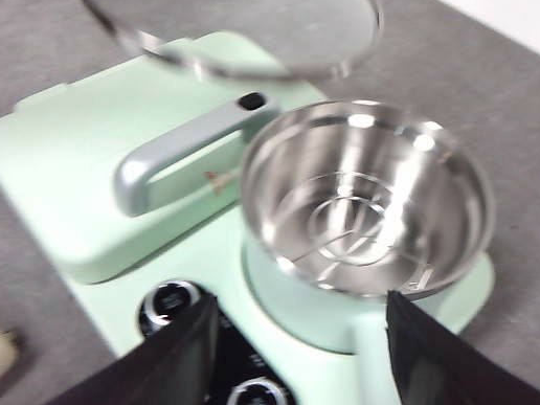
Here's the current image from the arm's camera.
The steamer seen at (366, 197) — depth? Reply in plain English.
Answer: In this image, the depth of the steamer seen at (366, 197) is roughly 0.352 metres.
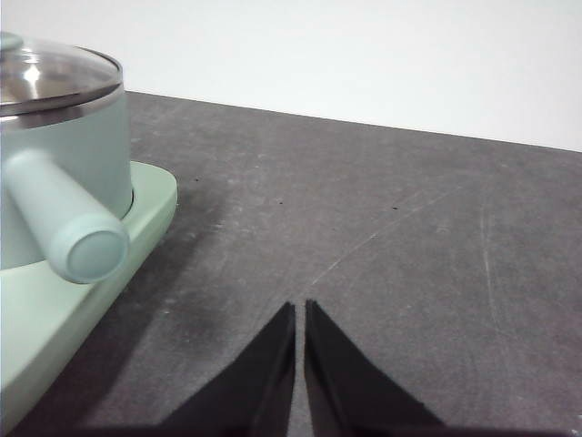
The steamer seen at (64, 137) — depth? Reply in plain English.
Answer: In this image, the depth of the steamer seen at (64, 137) is roughly 0.219 metres.
